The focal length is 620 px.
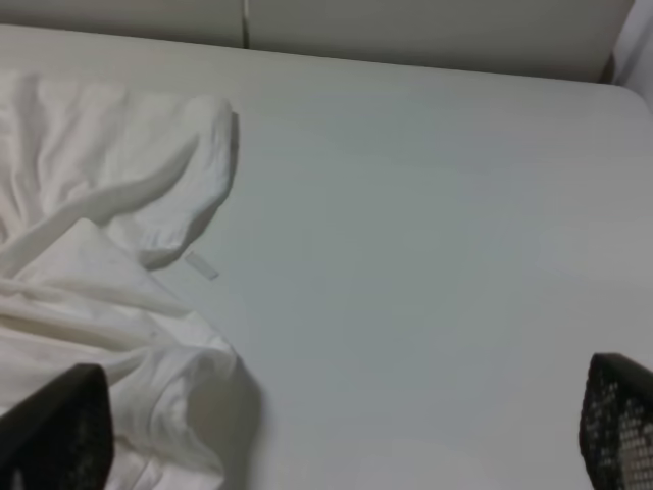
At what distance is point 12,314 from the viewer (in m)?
0.403

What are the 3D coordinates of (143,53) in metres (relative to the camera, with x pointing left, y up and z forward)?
(0.197, 0.205, 0.667)

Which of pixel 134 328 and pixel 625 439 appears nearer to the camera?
pixel 625 439

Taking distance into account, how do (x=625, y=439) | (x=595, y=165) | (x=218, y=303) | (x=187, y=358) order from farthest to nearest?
(x=595, y=165) → (x=218, y=303) → (x=187, y=358) → (x=625, y=439)

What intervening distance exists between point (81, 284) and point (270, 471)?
0.189 metres

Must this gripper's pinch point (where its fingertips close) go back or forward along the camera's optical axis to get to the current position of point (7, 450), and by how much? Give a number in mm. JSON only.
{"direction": "back", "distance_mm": 33}

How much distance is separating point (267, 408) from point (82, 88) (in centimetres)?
38.6

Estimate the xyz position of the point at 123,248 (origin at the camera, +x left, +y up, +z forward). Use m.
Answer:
(0.154, -0.002, 0.470)

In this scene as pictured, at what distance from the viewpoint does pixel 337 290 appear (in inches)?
18.22

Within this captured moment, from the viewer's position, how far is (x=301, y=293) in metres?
0.457

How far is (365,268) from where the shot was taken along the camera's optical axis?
1.575ft

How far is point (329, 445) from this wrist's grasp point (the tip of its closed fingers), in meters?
0.271

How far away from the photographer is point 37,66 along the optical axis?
632 millimetres

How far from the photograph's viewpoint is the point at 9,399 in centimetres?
35.6

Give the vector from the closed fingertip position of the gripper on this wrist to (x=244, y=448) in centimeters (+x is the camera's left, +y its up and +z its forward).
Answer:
(5.2, -9.0, 25.0)

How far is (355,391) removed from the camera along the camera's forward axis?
15.86 inches

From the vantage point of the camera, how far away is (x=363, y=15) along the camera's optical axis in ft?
2.290

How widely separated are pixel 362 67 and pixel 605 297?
0.359 metres

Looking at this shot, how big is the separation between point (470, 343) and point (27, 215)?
0.343 m

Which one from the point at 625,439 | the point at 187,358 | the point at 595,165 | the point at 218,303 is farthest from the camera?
the point at 595,165

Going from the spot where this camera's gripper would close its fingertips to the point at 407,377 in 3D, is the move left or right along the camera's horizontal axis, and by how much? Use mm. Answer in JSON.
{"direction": "right", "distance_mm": 50}

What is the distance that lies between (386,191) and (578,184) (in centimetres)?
18.2

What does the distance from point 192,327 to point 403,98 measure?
353 mm

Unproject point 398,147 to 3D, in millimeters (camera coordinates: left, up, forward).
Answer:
(-67, 94, 594)

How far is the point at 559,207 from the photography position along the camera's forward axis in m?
0.552

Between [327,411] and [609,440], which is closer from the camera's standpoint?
[609,440]

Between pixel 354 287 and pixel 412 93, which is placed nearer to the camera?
pixel 354 287
